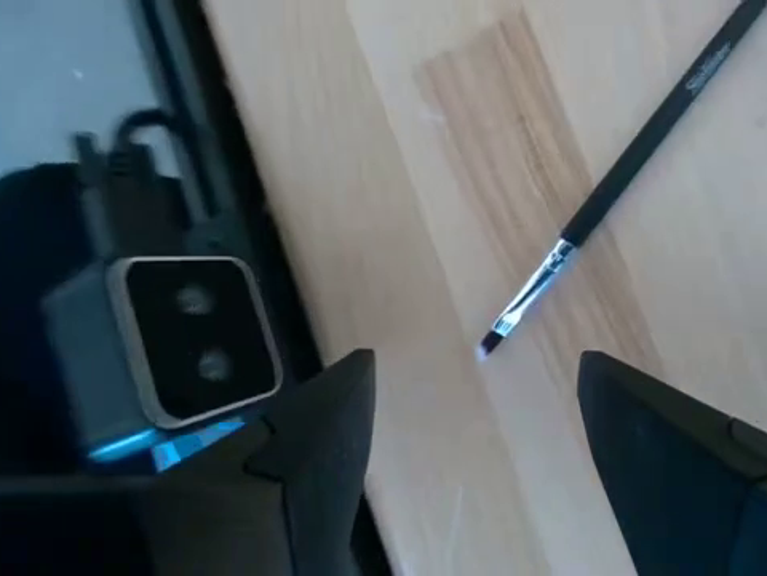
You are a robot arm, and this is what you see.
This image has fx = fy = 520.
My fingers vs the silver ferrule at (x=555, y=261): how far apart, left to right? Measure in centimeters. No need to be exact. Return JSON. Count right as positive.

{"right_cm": 2}

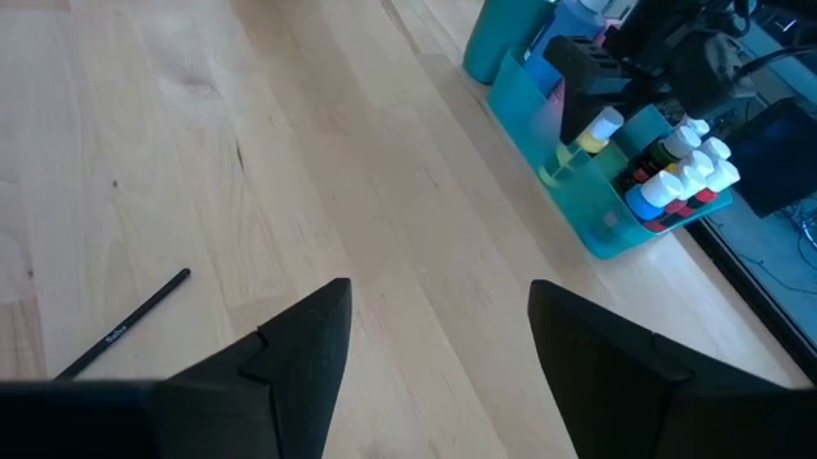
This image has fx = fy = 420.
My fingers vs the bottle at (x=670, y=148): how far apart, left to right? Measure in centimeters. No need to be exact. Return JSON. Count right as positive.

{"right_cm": 27}

